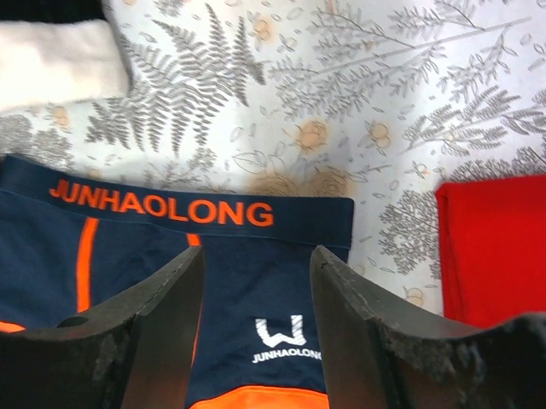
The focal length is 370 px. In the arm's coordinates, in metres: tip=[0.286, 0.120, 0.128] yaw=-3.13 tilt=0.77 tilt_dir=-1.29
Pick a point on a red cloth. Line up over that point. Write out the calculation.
Red cloth: at (529, 226)
Where the gripper would land: (296, 216)
Error right in the image ≈ 0.134 m
Error up in the image ≈ -0.001 m
Image right, in the arm's axes = (cos(yaw), sin(yaw)) = (cos(-3.13), sin(-3.13)) = (-1.000, -0.012)
Image up, in the arm's axes = (-sin(yaw), cos(yaw)) = (0.012, -1.000)
Move = error right · image right + error up · image up = 0.134 · (-1.000, -0.012) + (-0.001) · (0.012, -1.000) = (-0.134, -0.001) m
Goal = tip + move = (0.286, 0.120) + (-0.134, -0.001) = (0.152, 0.119) m
Distance to move = √((-0.134)² + (-0.001)²) = 0.134 m
Lined up before moving (within 0.02 m)? 0.134 ≥ 0.02, so no
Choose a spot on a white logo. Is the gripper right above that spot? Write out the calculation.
White logo: at (273, 340)
Where the gripper would land: (296, 216)
Error right in the image ≈ -0.020 m
Error up in the image ≈ -0.099 m
Image right, in the arm's axes = (cos(yaw), sin(yaw)) = (cos(-3.13), sin(-3.13)) = (-1.000, -0.012)
Image up, in the arm's axes = (-sin(yaw), cos(yaw)) = (0.012, -1.000)
Move = error right · image right + error up · image up = -0.020 · (-1.000, -0.012) + (-0.099) · (0.012, -1.000) = (0.019, 0.099) m
Goal = tip + move = (0.286, 0.120) + (0.019, 0.099) = (0.305, 0.219) m
Distance to move = √(0.019² + 0.099²) = 0.101 m
Lined up (within 0.02 m)? 0.101 ≥ 0.02, so no
